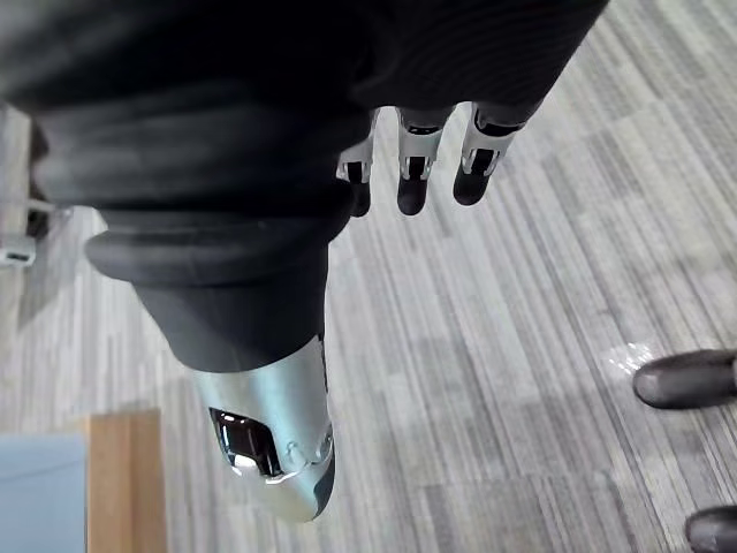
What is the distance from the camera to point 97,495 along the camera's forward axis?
0.929 metres

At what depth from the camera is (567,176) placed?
0.601 metres

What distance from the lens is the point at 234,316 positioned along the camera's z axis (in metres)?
0.053

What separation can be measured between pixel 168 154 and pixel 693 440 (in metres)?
0.664

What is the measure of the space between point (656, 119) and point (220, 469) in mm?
1220

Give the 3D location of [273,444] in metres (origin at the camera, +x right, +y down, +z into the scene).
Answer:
(-0.017, 0.030, 0.067)

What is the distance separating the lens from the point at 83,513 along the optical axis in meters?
0.898

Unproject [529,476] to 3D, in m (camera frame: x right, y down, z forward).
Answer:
(0.266, 0.295, 0.549)

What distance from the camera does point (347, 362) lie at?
0.778 metres

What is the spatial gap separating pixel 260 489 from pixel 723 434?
635 millimetres

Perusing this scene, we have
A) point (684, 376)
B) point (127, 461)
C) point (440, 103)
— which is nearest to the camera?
point (440, 103)

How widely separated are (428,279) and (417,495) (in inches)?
15.91

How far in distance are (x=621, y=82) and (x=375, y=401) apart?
0.723 m

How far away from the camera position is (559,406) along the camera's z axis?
0.544 metres

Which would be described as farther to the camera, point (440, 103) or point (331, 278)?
point (331, 278)

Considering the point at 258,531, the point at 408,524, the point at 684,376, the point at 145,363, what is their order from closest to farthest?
the point at 684,376 → the point at 408,524 → the point at 258,531 → the point at 145,363

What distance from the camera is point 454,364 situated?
64.1 cm

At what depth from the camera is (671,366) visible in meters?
0.482

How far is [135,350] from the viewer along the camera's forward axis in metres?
1.355

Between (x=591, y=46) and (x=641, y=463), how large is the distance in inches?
27.47

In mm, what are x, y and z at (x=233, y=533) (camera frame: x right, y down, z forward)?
(-323, 625, 887)

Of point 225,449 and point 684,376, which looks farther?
point 684,376
